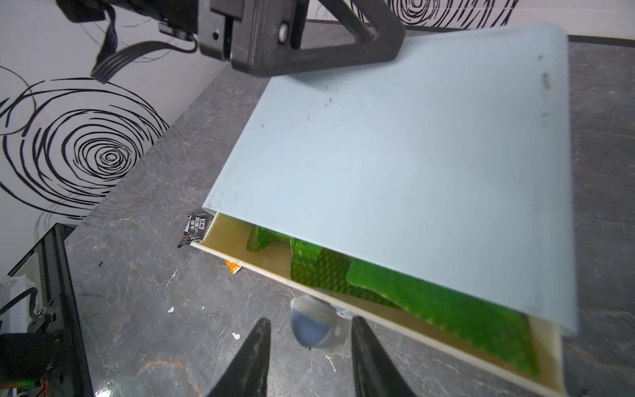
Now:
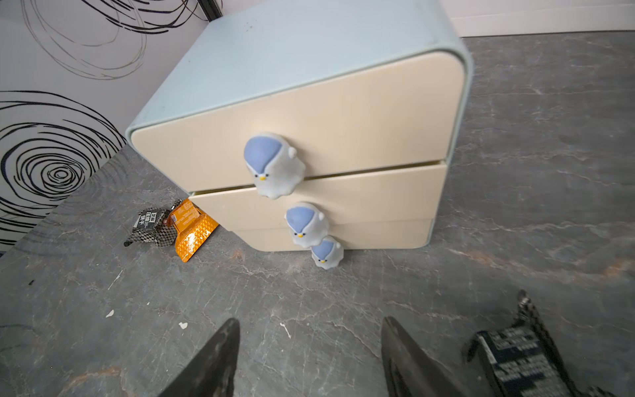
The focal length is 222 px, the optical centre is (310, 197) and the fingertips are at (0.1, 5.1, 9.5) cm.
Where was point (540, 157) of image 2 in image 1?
[629, 227]
